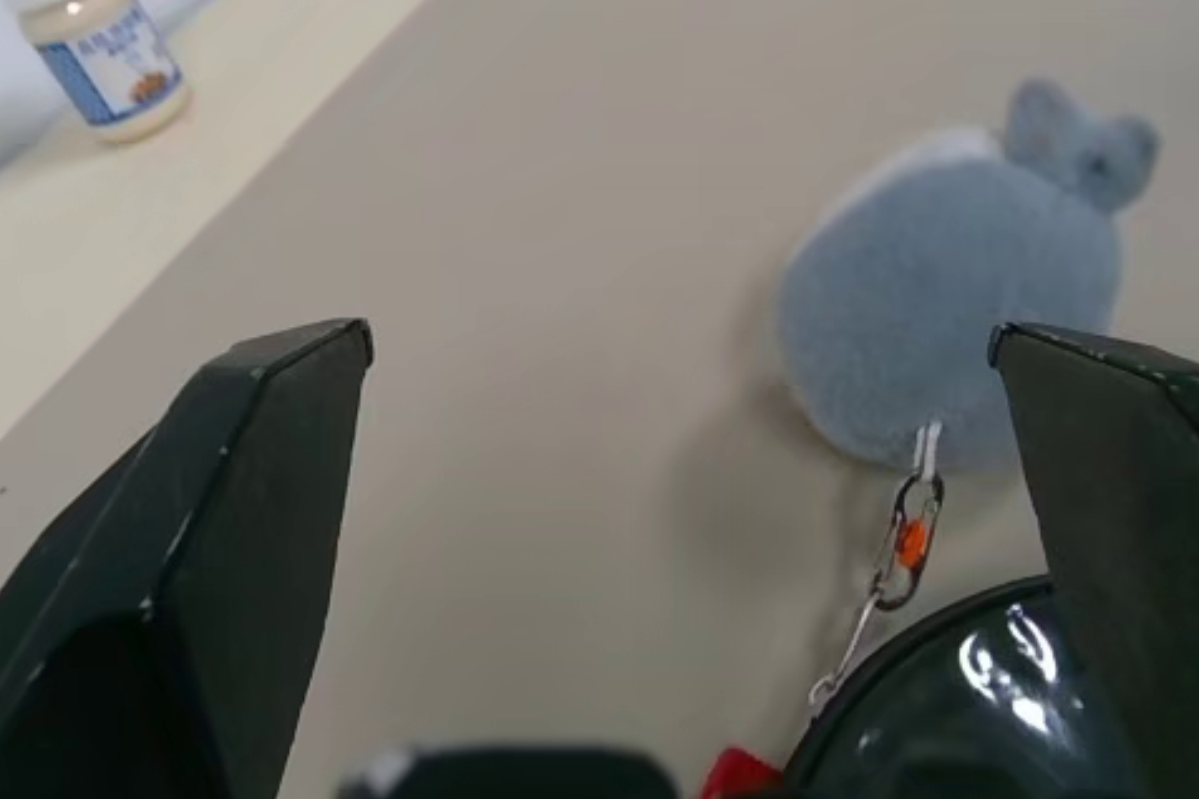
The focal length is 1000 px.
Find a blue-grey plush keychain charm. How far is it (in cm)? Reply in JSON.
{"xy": [981, 228], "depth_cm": 21.3}
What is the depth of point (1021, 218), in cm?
21.1
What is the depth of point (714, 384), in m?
0.281
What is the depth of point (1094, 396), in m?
0.085
